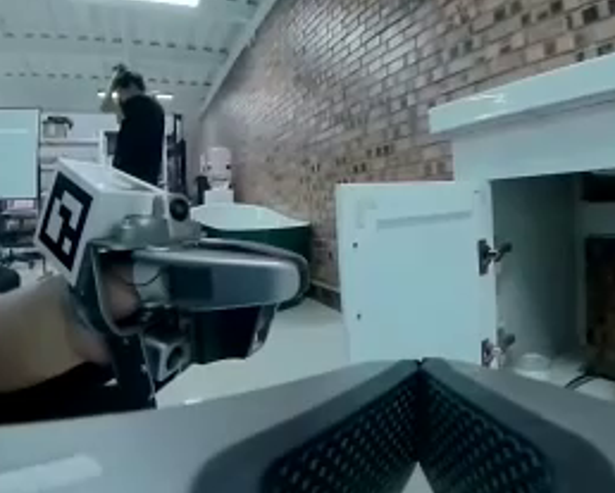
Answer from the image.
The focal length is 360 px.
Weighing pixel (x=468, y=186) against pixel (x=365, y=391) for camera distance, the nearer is pixel (x=365, y=391).
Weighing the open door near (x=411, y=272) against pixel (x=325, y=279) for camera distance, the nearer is the open door near (x=411, y=272).
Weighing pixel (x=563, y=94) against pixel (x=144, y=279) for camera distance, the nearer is pixel (x=144, y=279).
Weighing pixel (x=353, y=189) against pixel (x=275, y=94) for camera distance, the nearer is pixel (x=353, y=189).
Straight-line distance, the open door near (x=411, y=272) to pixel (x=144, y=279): 364 millimetres.
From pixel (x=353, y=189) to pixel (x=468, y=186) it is 209 millimetres.
